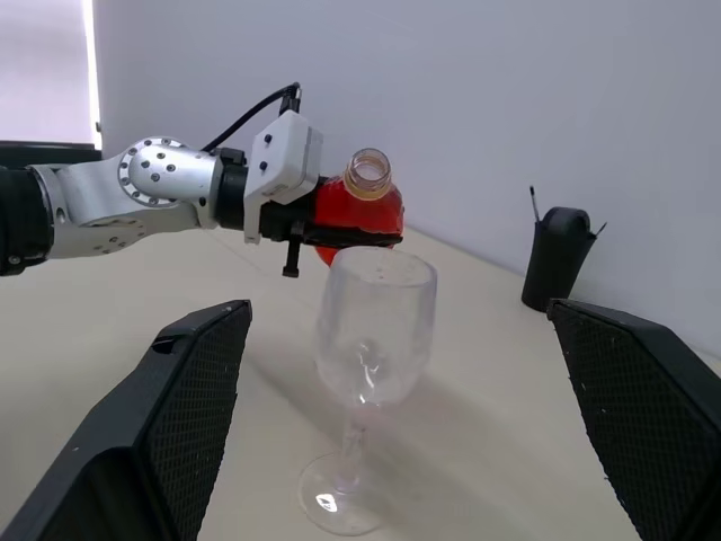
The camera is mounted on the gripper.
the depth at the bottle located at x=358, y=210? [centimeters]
approximately 31 centimeters
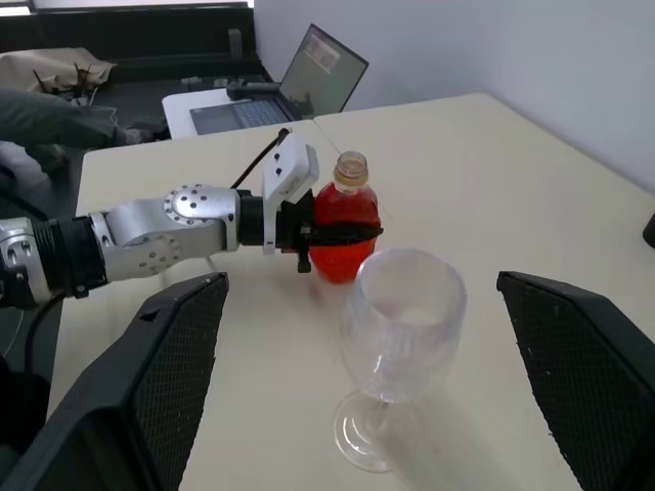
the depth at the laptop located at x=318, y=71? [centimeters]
approximately 105 centimeters
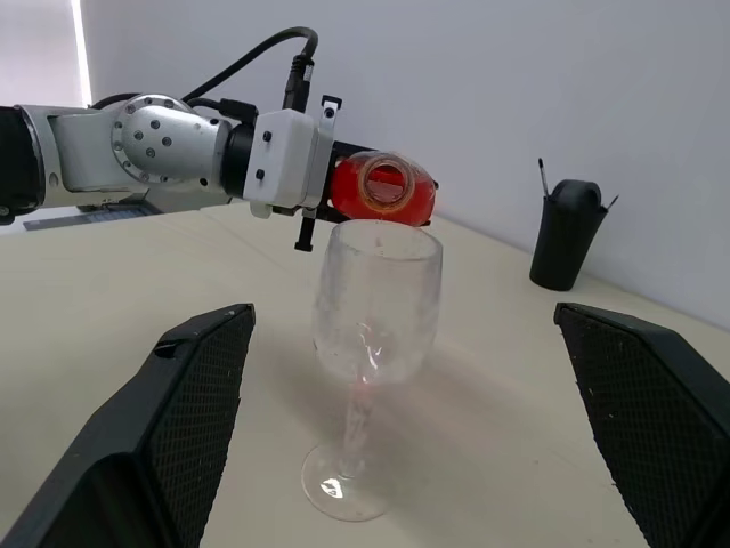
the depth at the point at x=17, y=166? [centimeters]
approximately 25 centimeters
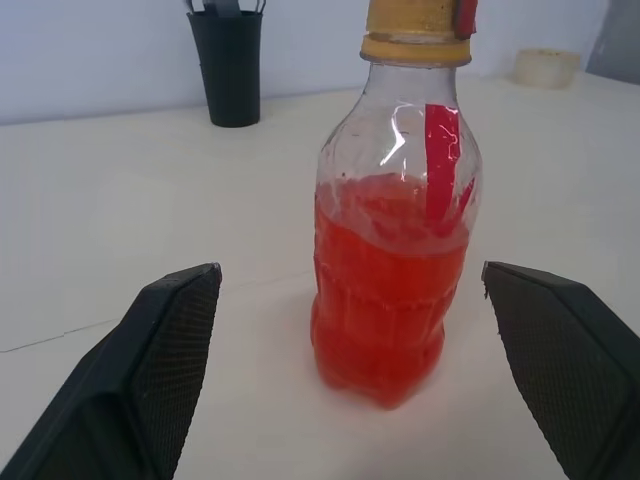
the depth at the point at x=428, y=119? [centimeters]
approximately 11 centimeters
